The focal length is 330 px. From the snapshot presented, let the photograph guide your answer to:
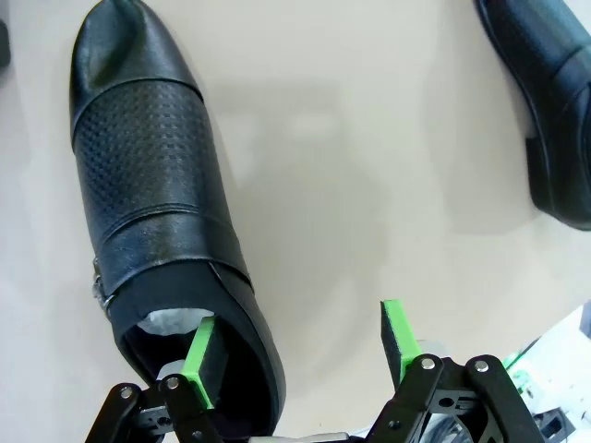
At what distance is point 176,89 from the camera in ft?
0.497

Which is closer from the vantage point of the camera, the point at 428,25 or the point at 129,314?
the point at 129,314

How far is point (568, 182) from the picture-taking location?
19.1cm

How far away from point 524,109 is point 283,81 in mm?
203

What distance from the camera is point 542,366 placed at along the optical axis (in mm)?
418

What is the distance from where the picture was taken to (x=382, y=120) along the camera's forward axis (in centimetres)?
21.2

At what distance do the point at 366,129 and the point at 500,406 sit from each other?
0.181m

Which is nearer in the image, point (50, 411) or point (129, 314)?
point (129, 314)

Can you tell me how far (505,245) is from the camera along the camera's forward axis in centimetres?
25.7

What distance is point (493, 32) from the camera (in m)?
0.198

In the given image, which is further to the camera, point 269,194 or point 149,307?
point 269,194

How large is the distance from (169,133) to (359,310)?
0.600 ft

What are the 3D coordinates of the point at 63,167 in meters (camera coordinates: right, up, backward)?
(-0.159, 0.040, -0.185)

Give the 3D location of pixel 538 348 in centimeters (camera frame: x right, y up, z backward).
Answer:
(40.8, -20.7, -44.2)

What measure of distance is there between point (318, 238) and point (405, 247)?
0.068 meters

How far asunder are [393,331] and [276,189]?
0.125 metres

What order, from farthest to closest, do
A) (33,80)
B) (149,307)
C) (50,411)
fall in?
(50,411)
(33,80)
(149,307)

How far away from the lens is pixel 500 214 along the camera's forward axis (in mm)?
248

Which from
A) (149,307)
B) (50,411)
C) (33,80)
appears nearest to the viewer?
(149,307)

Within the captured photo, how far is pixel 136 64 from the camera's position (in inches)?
5.63

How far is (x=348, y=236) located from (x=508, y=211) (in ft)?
0.482

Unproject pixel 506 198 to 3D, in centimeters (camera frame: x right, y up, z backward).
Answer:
(17.4, 2.4, -24.5)

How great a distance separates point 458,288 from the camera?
0.259 metres
